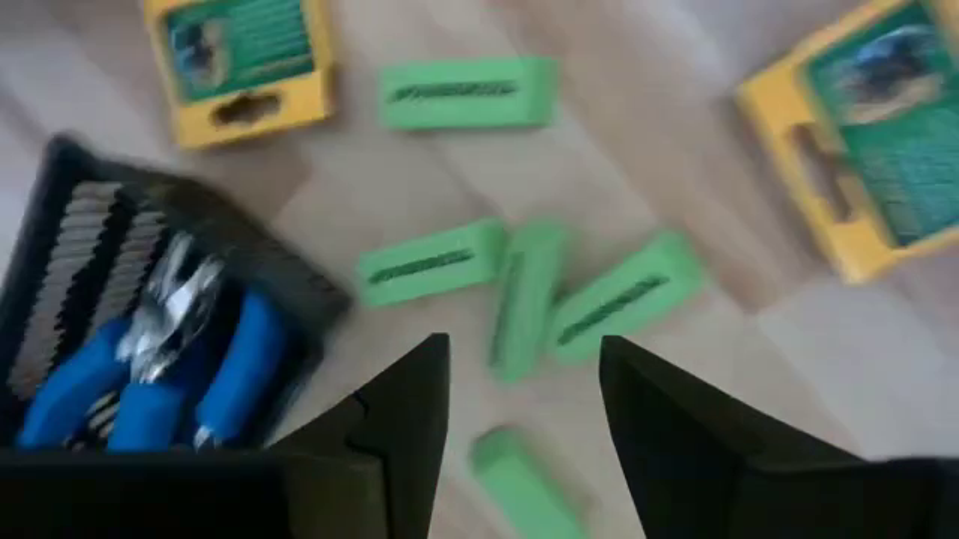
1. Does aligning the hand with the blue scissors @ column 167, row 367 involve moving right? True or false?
False
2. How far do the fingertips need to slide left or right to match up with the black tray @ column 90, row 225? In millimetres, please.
left 156
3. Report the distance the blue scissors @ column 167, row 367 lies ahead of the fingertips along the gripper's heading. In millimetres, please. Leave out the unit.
66
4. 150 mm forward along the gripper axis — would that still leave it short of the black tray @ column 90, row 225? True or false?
False
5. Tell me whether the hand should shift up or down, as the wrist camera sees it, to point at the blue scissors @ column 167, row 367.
down
